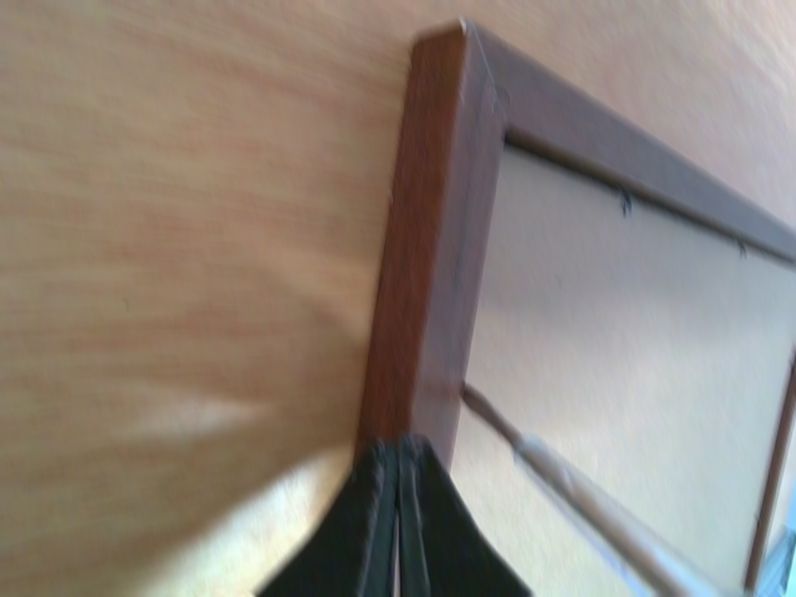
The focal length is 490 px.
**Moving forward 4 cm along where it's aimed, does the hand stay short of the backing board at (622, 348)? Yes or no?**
yes

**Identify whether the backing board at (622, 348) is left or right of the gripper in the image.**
right

